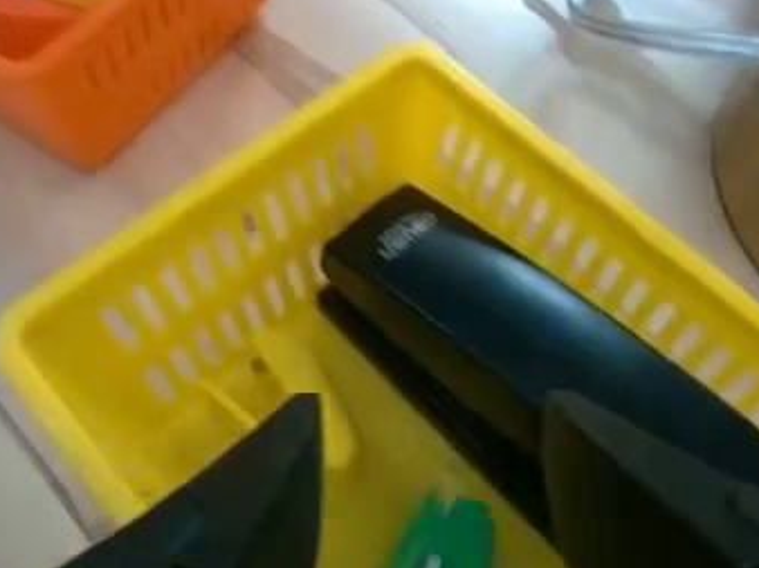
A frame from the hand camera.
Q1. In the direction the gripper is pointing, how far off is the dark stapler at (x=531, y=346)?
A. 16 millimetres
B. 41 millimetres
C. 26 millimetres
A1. B. 41 millimetres

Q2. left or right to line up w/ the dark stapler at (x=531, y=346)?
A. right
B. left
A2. A. right

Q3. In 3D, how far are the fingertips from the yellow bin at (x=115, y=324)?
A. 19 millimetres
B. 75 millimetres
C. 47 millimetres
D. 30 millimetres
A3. B. 75 millimetres

